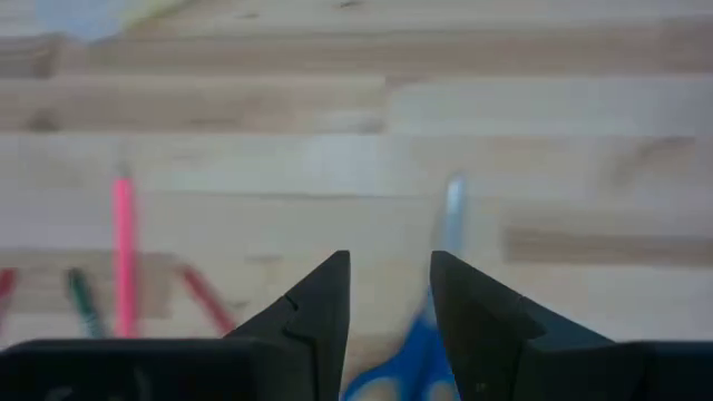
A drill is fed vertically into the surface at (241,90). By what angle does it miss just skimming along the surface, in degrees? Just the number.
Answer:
90
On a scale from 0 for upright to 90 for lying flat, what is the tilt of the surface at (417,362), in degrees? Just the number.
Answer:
86
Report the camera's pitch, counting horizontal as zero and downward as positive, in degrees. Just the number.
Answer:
81
